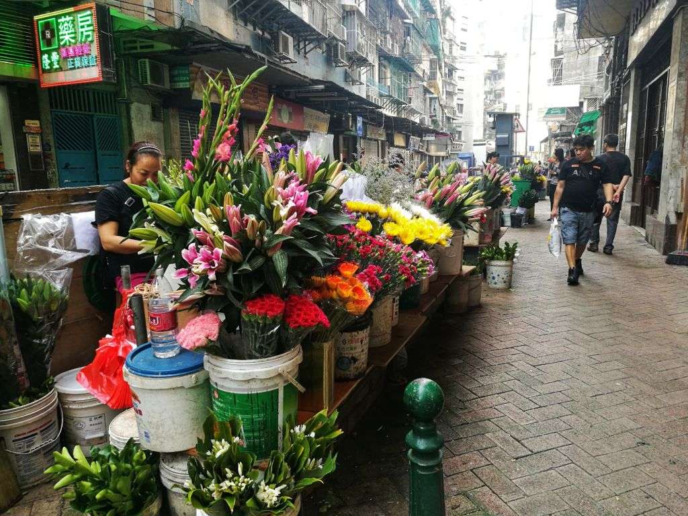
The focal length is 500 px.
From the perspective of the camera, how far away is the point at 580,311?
5785 mm

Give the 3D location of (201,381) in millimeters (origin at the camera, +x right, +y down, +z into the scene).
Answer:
(-659, 571, 2326)

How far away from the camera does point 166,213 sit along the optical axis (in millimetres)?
2170

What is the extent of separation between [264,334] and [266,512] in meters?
0.69

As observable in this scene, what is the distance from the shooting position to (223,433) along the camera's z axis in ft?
6.71

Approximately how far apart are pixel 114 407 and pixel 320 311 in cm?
152

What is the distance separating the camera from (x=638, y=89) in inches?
493

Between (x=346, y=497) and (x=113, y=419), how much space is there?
1.35 m

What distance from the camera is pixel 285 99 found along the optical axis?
54.3ft

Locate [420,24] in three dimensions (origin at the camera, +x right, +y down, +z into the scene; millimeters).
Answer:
(6384, -19375, 41656)

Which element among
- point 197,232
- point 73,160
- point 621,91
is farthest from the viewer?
point 621,91

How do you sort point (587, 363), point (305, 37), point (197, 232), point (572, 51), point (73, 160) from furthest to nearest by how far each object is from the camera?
point (572, 51)
point (305, 37)
point (73, 160)
point (587, 363)
point (197, 232)

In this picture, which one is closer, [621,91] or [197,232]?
[197,232]

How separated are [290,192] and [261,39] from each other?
15.6 meters

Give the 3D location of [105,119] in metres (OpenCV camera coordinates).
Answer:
(-4.83, -2.80, 10.17)

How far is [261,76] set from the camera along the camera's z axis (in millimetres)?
14094

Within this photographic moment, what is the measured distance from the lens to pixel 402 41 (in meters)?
36.3

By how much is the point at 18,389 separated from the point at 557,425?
3.24 metres

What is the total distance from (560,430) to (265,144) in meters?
2.57

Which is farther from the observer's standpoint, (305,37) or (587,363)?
(305,37)

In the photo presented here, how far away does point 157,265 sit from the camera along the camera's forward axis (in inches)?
93.4

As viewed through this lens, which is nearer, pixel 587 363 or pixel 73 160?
pixel 587 363

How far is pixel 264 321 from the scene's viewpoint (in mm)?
2043
